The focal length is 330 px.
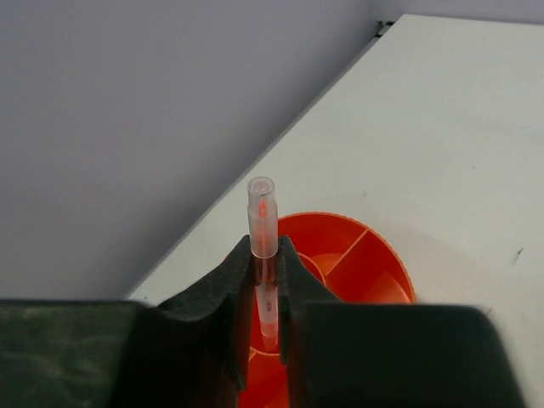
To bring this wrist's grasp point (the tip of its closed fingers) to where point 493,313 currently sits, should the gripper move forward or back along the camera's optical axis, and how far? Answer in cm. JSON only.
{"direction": "forward", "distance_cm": 9.6}

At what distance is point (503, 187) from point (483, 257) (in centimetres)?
7.1

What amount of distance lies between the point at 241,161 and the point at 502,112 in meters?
0.33

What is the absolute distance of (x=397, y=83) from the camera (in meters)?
0.42

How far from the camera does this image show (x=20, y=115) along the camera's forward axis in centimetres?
31.1

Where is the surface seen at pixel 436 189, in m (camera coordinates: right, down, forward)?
(0.151, -0.011, 0.319)

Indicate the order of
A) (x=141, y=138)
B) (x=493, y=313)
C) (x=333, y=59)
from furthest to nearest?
(x=333, y=59)
(x=141, y=138)
(x=493, y=313)

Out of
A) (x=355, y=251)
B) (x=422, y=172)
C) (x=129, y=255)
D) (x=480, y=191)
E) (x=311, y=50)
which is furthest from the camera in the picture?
(x=311, y=50)

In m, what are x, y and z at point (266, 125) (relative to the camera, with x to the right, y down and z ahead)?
(-0.019, -0.114, 0.499)

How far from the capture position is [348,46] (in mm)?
537

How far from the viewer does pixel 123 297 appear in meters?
0.45

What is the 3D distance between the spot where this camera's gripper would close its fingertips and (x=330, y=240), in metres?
0.10

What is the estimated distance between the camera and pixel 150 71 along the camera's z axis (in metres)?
0.37

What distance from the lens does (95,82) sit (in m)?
0.34

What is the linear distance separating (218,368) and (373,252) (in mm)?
173

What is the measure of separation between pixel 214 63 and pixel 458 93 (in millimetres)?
288

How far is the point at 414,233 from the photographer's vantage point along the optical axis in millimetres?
305

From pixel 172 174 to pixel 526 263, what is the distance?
387mm

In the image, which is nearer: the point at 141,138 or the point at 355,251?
the point at 355,251

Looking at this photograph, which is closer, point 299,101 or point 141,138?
point 141,138

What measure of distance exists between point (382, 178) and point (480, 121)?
0.12 m

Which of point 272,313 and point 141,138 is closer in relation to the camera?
point 272,313

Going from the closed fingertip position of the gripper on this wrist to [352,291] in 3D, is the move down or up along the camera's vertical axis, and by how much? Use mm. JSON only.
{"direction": "down", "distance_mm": 43}

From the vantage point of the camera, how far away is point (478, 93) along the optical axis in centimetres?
36.0

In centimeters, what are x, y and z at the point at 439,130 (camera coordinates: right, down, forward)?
(17.1, -7.6, 35.5)

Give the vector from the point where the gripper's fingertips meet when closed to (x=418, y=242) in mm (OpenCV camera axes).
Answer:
(131, 18, 149)

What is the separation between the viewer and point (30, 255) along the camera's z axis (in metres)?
0.37
